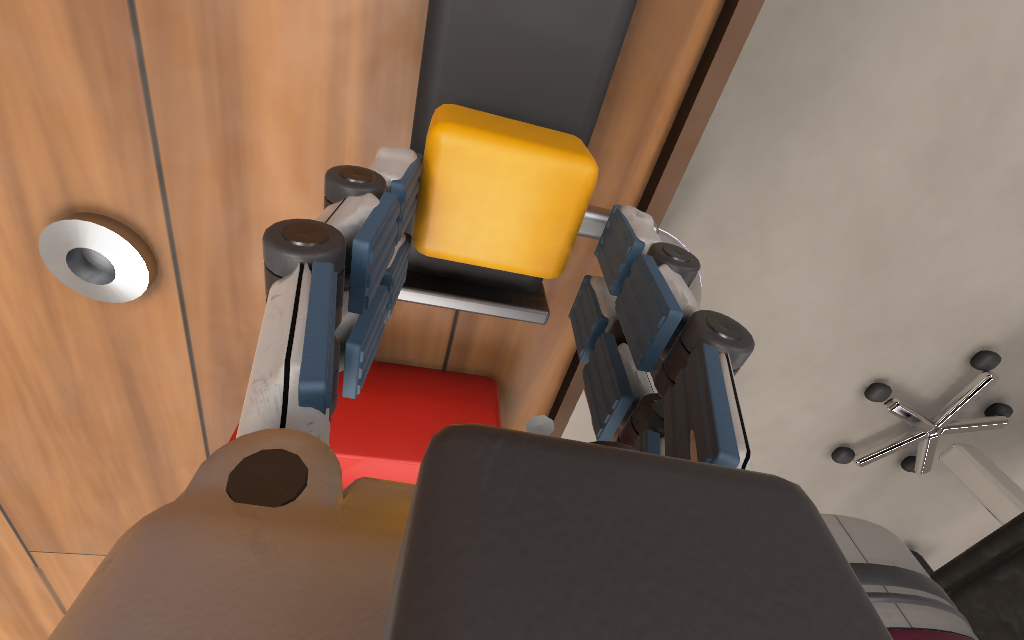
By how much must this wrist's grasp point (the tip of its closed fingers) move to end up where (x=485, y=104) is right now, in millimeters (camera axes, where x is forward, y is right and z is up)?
(24, -7, 64)

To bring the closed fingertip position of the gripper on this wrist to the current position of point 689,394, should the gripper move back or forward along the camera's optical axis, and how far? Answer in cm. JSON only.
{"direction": "back", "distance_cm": 5.4}

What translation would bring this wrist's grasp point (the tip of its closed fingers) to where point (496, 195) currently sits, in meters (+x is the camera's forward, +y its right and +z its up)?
(-0.003, -0.002, 0.023)

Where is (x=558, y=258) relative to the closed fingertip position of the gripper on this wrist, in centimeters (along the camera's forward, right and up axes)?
(1.2, 1.9, 0.5)

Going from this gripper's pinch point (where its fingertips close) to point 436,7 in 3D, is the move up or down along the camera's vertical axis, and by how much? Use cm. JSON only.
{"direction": "up", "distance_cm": 8.8}

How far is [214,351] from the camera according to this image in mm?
263

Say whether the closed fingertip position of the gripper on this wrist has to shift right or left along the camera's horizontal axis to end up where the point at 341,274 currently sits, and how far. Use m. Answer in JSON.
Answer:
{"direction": "left", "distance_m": 0.032}

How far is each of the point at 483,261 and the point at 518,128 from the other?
44 millimetres

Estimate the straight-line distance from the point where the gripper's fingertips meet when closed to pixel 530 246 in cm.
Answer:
1.5

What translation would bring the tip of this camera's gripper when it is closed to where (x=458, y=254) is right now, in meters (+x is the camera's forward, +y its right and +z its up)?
(0.008, -0.015, 0.006)

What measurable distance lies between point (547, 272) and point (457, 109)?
0.06 metres

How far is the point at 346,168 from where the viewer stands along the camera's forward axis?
4.66 inches

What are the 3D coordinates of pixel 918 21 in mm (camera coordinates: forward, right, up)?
(951, 825, 606)

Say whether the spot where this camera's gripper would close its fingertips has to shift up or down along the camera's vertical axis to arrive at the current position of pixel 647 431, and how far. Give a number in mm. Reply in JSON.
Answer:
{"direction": "down", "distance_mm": 43}

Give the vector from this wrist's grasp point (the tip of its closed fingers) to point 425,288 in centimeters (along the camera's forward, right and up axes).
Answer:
(5.3, -3.5, -0.2)

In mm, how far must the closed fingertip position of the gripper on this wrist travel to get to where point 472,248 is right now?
15

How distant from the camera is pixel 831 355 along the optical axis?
1485 mm

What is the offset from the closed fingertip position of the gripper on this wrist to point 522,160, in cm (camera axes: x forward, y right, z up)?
(-0.8, 0.6, 3.2)

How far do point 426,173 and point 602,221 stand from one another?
0.198 ft

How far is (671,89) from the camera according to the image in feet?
0.66
